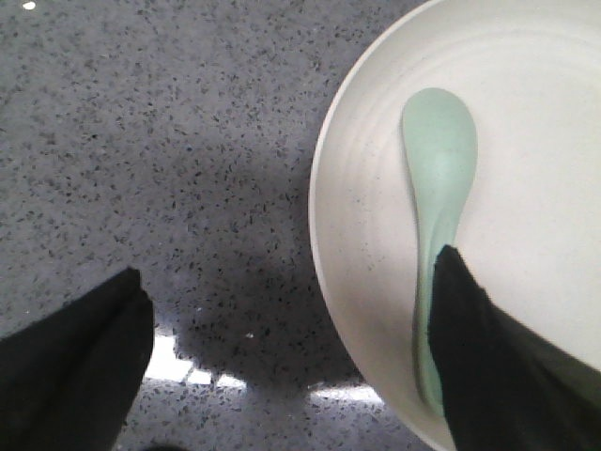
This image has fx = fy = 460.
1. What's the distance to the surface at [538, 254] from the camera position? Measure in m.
0.221
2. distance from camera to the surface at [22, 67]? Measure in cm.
23.0
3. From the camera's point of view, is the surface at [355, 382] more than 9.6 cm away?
Yes.
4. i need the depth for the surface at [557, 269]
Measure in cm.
22.0
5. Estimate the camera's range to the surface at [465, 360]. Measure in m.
0.094
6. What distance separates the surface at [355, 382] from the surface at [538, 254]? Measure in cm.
10.6
